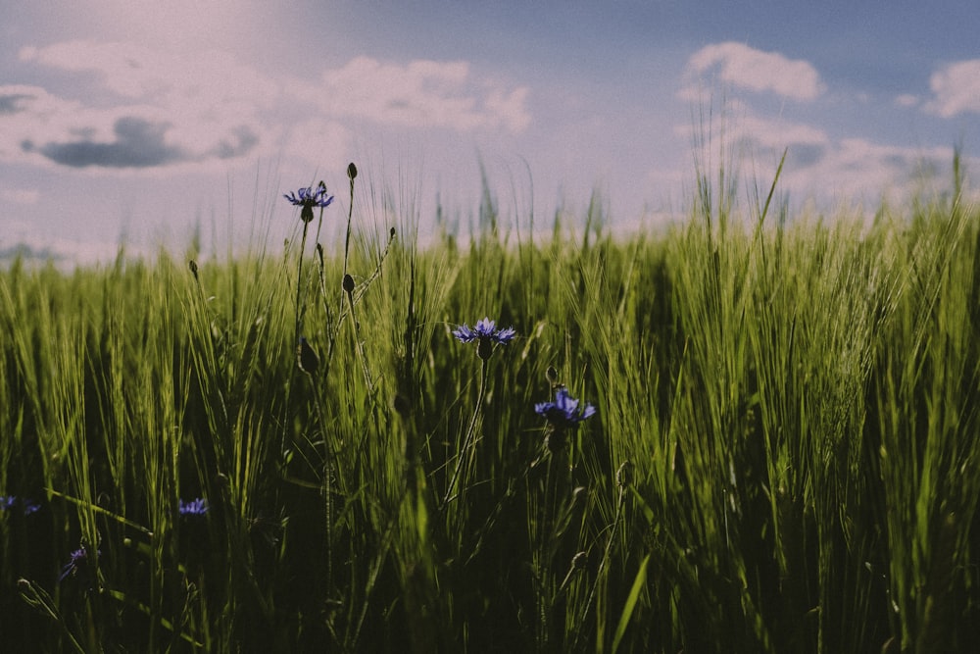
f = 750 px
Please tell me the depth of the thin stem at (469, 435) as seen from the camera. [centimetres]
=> 41.4 centimetres
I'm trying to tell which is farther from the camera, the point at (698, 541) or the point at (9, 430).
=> the point at (9, 430)
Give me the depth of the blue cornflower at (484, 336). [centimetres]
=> 49.2 centimetres
